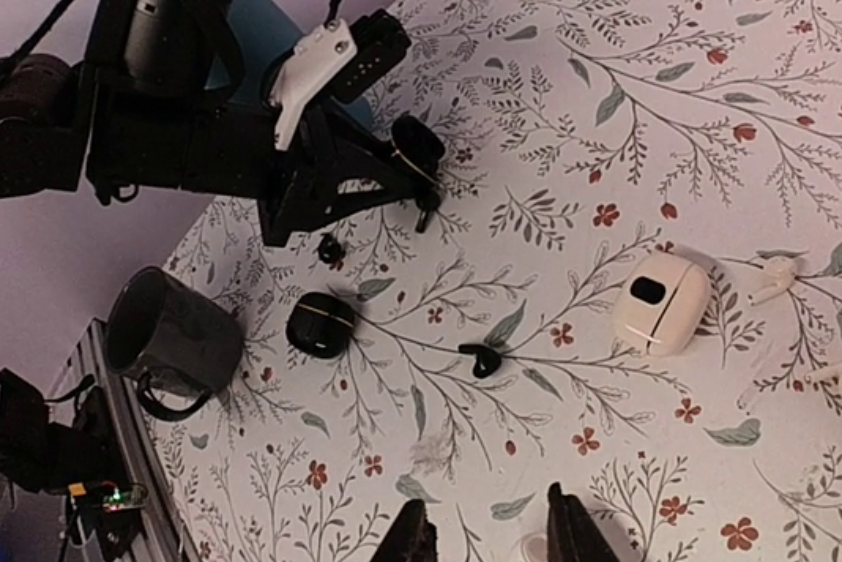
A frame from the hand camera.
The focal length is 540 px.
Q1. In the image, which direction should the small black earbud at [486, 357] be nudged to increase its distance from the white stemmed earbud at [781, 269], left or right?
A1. Left

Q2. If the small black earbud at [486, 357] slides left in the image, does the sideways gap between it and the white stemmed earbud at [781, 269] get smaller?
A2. No

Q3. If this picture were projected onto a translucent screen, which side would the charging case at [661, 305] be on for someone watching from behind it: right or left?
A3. Left

